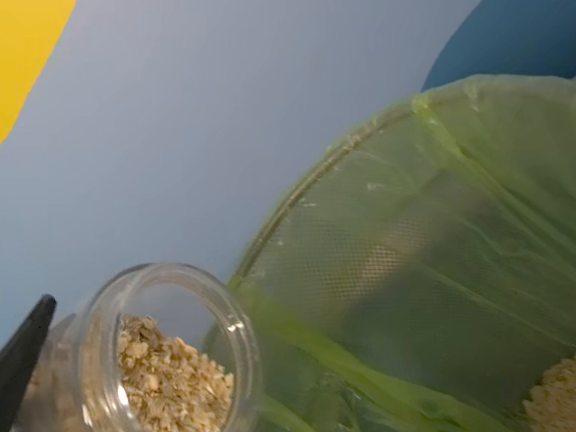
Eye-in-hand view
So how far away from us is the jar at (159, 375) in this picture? 182 millimetres
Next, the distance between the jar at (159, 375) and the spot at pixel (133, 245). 444 millimetres
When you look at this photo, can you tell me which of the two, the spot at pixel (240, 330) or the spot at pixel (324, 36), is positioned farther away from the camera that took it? The spot at pixel (324, 36)
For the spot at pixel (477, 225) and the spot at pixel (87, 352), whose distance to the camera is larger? The spot at pixel (477, 225)
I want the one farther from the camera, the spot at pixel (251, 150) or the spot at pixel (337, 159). The spot at pixel (251, 150)
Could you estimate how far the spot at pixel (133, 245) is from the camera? 598 millimetres
